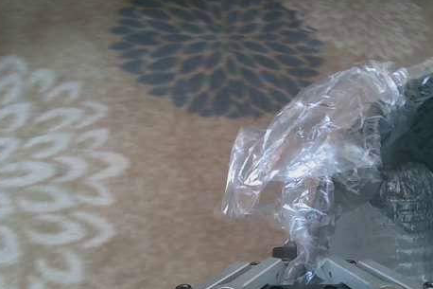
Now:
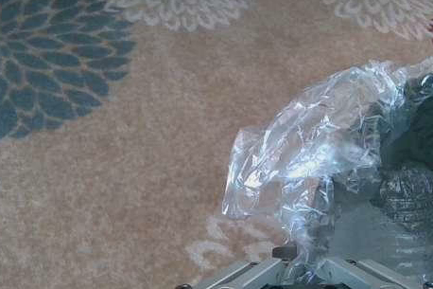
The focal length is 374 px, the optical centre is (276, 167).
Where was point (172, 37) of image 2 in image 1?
[354, 61]
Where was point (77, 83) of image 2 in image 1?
[277, 84]
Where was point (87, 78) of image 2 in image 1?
[285, 81]
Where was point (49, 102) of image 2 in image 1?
[255, 95]
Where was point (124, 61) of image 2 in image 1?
[314, 73]
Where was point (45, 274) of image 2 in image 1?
[245, 234]
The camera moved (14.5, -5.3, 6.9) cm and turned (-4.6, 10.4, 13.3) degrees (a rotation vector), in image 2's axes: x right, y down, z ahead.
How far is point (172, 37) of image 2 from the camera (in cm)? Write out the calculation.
Match in image 1: (354, 61)
Lens distortion: small
With the camera's turn undone = (354, 61) rotated by (4.6, -10.4, -13.3) degrees = (257, 22)
Disparity in x = 257 − 172 = 85 px
Pixels from centre = 257 − 276 = -19 px
Depth = (focal length × move right − pixels from centre × move ahead) ÷ disparity = (374 × 14.5 − (-19) × 6.9) ÷ 85 = (5423 − (-131.1)) ÷ 85 = 5554.1 ÷ 85 = 65.3 cm
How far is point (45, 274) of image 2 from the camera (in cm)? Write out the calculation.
Match in image 1: (245, 234)
Lens distortion: small
With the camera's turn undone = (245, 234) rotated by (4.6, -10.4, -13.3) degrees = (190, 218)
Disparity in x = 190 − 45 = 145 px
Pixels from centre = 190 − 276 = -86 px
Depth = (focal length × move right − pixels from centre × move ahead) ÷ disparity = (374 × 14.5 − (-86) × 6.9) ÷ 145 = (5423 − (-593.4)) ÷ 145 = 6016.4 ÷ 145 = 41.5 cm
